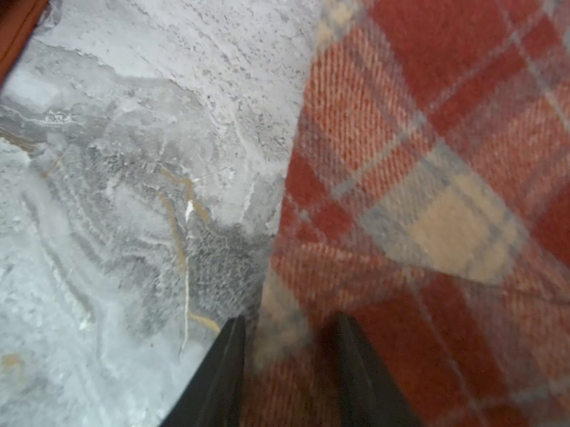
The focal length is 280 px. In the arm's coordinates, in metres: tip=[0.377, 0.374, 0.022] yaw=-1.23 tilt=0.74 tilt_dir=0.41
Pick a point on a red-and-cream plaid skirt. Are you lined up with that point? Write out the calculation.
Red-and-cream plaid skirt: at (474, 142)
Where the gripper would land if lowered straight down: (297, 335)
Offset right in the picture ≈ 0.065 m
Offset up in the picture ≈ 0.062 m
Picture right, in the arm's axes = (cos(yaw), sin(yaw)) = (cos(-1.23), sin(-1.23)) = (0.334, -0.942)
Picture up, in the arm's axes = (-sin(yaw), cos(yaw)) = (0.942, 0.334)
Move = offset right × picture right + offset up × picture up = 0.065 × (0.334, -0.942) + 0.062 × (0.942, 0.334) = (0.080, -0.041) m
Target = tip + move = (0.377, 0.374) + (0.080, -0.041) = (0.457, 0.333) m
Length of the move = √(0.080² + (-0.041)²) = 0.090 m
Lined up (within 0.02 m)? 0.090 ≥ 0.02, so no
